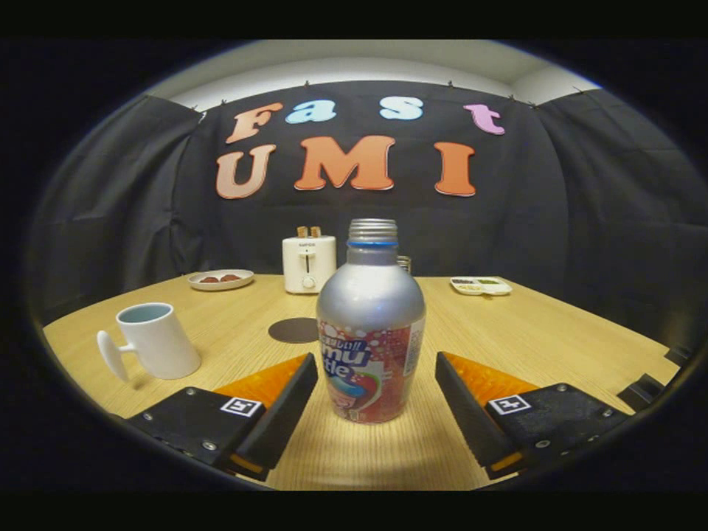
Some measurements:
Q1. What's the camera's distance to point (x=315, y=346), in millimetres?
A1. 325 millimetres.

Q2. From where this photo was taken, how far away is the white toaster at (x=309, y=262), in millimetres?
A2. 611 millimetres.

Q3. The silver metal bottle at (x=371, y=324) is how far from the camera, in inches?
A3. 5.2 inches.

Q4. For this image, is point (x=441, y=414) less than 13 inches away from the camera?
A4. Yes.

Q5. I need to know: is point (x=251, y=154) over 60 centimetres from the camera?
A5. Yes.

